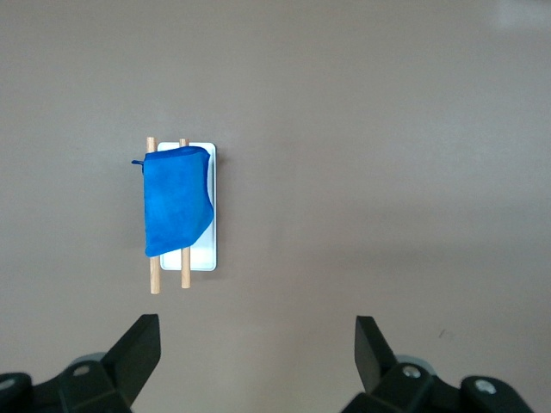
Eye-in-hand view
distance camera to the surface at [90, 254] (mm) ... 647
range to the surface at [327, 95] (mm) ... 611
depth of the surface at [262, 258] (mm) ... 645
sensor-to-surface at [151, 115] distance (mm) ... 618
the surface at [327, 308] depth value (mm) ... 654
measured depth of the surface at [290, 15] (mm) ... 597
